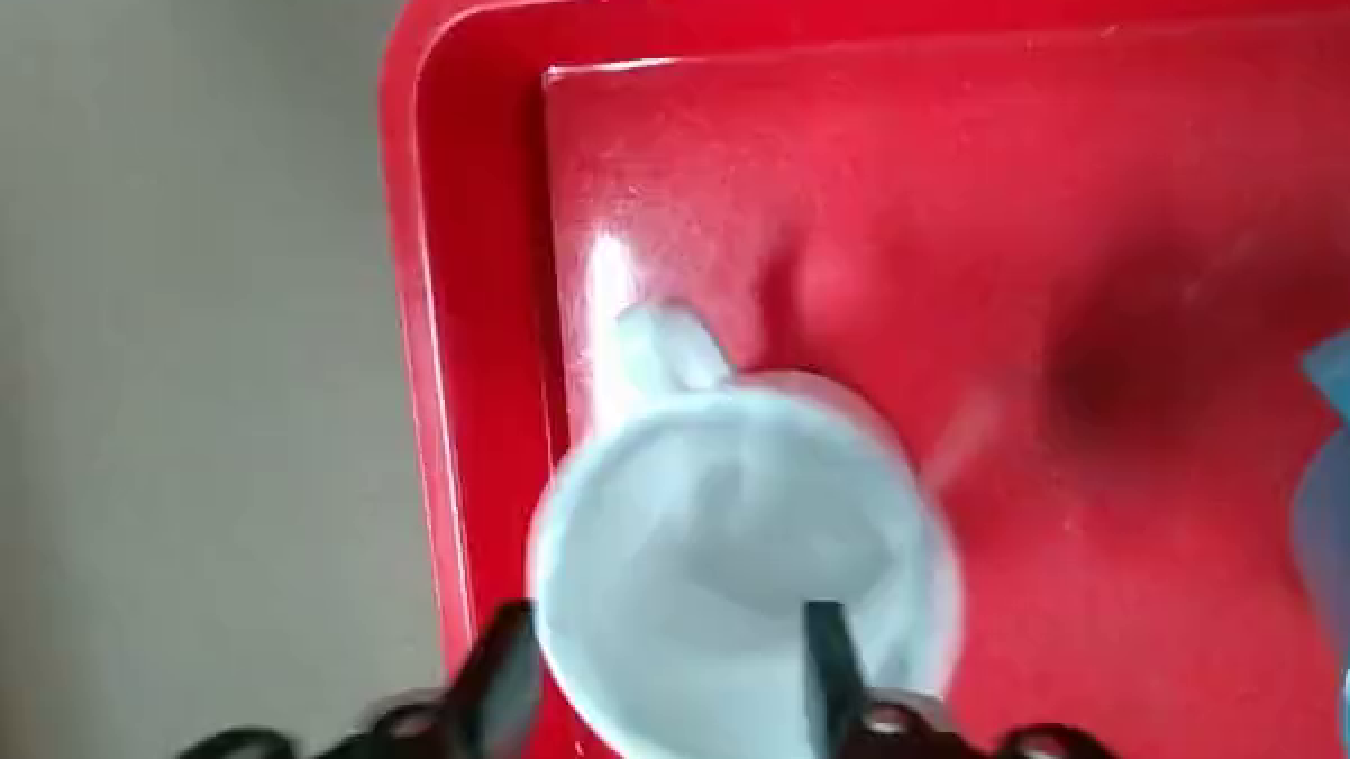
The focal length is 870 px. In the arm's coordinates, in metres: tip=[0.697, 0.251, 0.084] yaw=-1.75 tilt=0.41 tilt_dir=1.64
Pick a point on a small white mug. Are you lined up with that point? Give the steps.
Small white mug: at (742, 578)
Going straight down, the gripper lands at: (766, 528)
Gap right in the image ≈ -0.005 m
Gap up in the image ≈ -0.012 m
Image right, in the arm's axes = (cos(yaw), sin(yaw)) = (cos(-1.75), sin(-1.75)) = (-0.178, -0.984)
Image up, in the arm's axes = (-sin(yaw), cos(yaw)) = (0.984, -0.178)
Move = gap right × image right + gap up × image up = -0.005 × (-0.178, -0.984) + (-0.012) × (0.984, -0.178) = (-0.011, 0.007) m
Goal = tip + move = (0.697, 0.251) + (-0.011, 0.007) = (0.686, 0.258) m
Length of the move = √((-0.011)² + 0.007²) = 0.013 m
Lined up (within 0.02 m)? 0.013 < 0.02, so yes
